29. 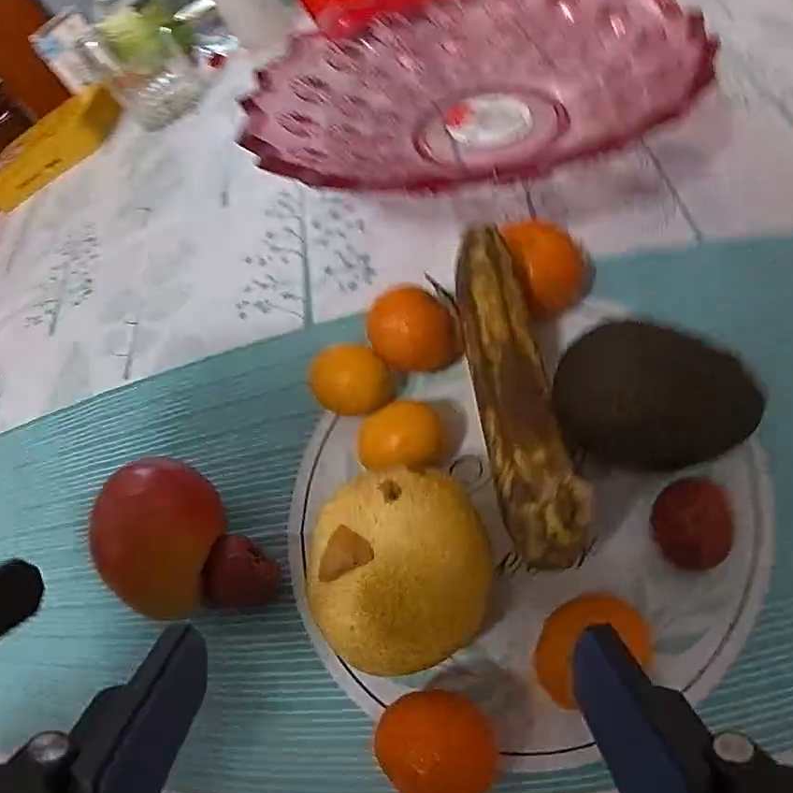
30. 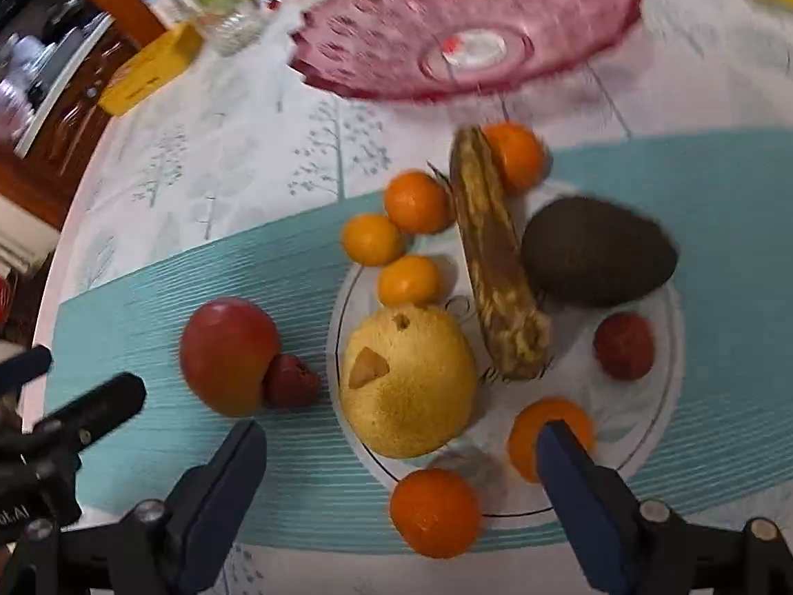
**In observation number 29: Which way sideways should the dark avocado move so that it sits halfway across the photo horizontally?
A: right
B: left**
B

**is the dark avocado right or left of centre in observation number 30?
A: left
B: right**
B

